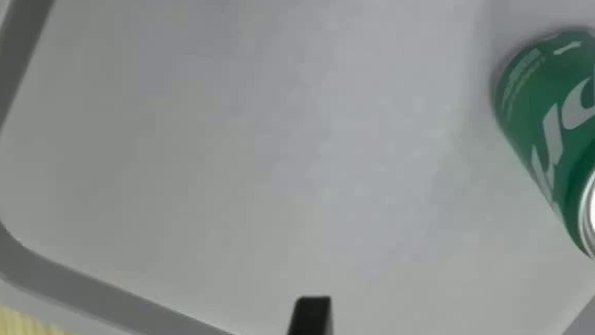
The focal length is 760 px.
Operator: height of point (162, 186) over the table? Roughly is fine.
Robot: 0.00 meters.
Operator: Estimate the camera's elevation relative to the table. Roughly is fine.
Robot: 0.30 meters.
